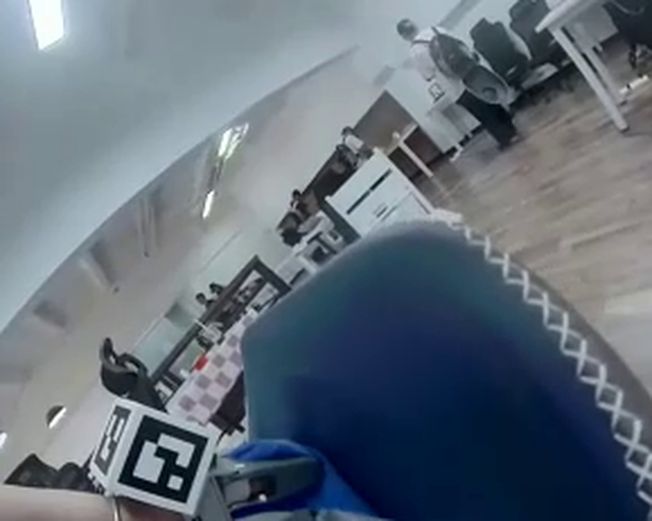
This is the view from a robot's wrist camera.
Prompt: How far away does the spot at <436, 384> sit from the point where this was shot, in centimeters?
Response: 14.8cm or so.

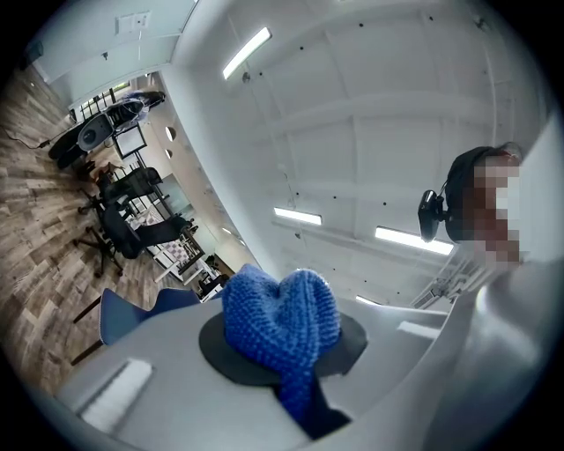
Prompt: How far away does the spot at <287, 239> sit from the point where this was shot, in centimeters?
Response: 494.3cm or so.

